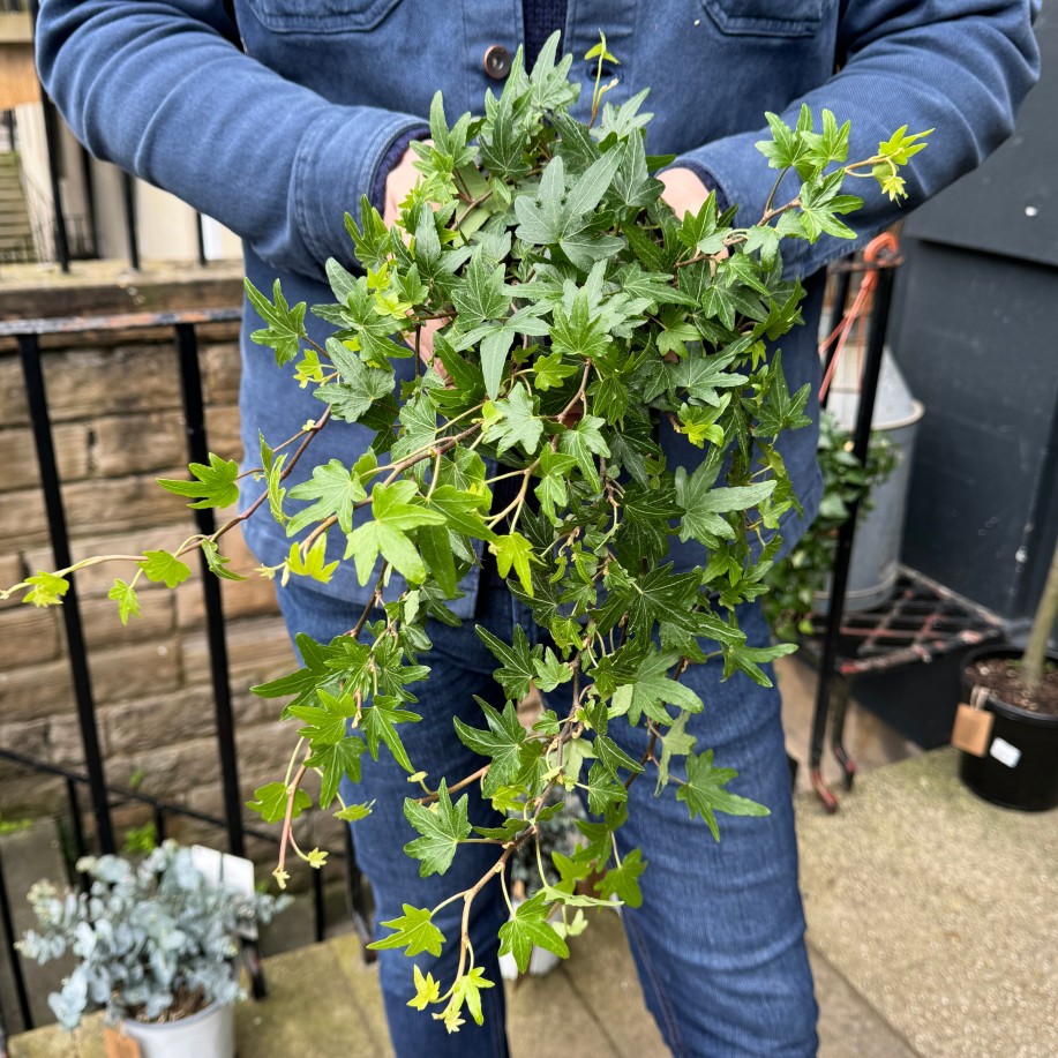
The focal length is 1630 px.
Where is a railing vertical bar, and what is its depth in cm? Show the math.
Position in the image: (847, 532)
Endpoints: (824, 804), (884, 264)
Apparent span = sqrt((884 - 824)^2 + (804 - 264)^2) = 543 px
Real span ≈ 82.2 cm
Depth = focal length * real span / apparent span = 1630 * 82.2 / 543 = 246.8 cm
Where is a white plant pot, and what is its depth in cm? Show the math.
Position in the image: (534, 966)
Endpoints: (500, 969), (560, 959)
Apparent span = sqrt((560 - 500)^2 + (969 - 959)^2) = 61 px
Real span ≈ 8.3 cm
Depth = focal length * real span / apparent span = 1630 * 8.3 / 61 = 221.8 cm
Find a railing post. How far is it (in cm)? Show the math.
Position in the image: (212, 586)
Endpoints: (185, 323), (235, 854)
Apparent span = sqrt((235 - 185)^2 + (854 - 323)^2) = 533 px
Real span ≈ 70.7 cm
Depth = focal length * real span / apparent span = 1630 * 70.7 / 533 = 216.2 cm
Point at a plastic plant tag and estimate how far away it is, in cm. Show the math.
Position in the image: (227, 876)
Endpoints: (203, 845), (256, 938)
Apparent span = sqrt((256 - 203)^2 + (938 - 845)^2) = 107 px
Real span ≈ 14.5 cm
Depth = focal length * real span / apparent span = 1630 * 14.5 / 107 = 220.9 cm
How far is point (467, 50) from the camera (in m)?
1.590
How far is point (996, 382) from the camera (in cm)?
323.3
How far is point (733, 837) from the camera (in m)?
1.695
